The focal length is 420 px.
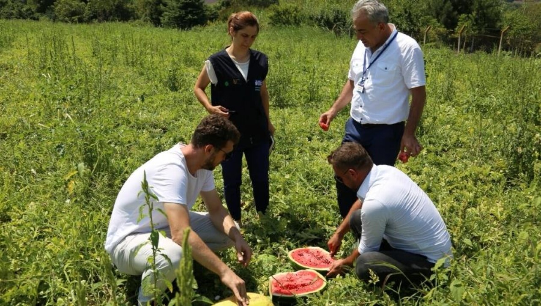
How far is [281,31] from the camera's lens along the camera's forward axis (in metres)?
20.4

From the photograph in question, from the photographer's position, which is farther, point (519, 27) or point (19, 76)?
point (519, 27)

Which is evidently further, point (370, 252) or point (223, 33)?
point (223, 33)

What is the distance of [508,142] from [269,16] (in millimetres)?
24370

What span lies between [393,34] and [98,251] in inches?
111

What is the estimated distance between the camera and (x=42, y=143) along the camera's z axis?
200 inches

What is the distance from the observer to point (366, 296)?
2816 millimetres

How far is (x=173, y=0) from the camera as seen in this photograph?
36.6 m

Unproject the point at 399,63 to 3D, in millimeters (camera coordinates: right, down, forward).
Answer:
(977, -676, 3191)

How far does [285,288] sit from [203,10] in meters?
37.5

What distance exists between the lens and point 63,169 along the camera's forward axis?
4.50 meters

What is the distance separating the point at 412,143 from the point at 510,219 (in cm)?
143

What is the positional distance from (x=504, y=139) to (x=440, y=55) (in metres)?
7.03

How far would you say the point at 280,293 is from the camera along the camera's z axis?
9.66 feet

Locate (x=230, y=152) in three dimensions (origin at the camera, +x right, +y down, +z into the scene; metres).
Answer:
(-0.28, 0.00, 2.99)

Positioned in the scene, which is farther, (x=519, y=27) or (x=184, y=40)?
(x=519, y=27)

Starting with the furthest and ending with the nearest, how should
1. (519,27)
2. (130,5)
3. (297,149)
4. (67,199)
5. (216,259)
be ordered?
(130,5), (519,27), (297,149), (67,199), (216,259)

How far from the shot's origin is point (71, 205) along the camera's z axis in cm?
386

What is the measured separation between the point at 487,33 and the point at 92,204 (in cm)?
3333

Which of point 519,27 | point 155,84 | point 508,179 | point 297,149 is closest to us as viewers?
point 508,179

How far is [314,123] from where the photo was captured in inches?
262

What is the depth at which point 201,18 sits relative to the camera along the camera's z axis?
37125mm

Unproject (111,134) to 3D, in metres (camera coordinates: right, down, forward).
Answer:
(-1.87, -0.22, 4.96)
